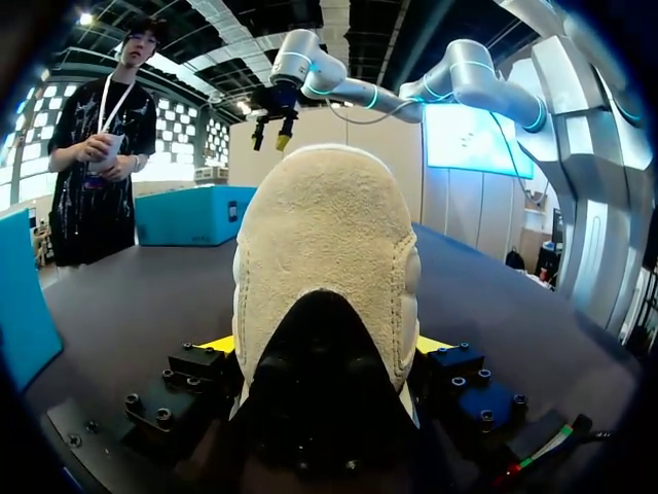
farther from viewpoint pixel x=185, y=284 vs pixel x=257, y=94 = Pixel x=257, y=94
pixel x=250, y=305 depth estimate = 8 centimetres
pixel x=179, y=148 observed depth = 517 centimetres
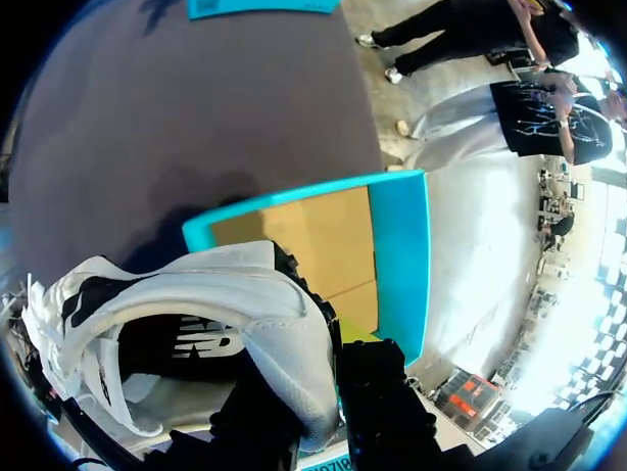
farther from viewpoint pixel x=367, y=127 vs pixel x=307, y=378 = Pixel x=367, y=127
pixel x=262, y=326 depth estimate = 7 centimetres
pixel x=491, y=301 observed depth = 264 centimetres
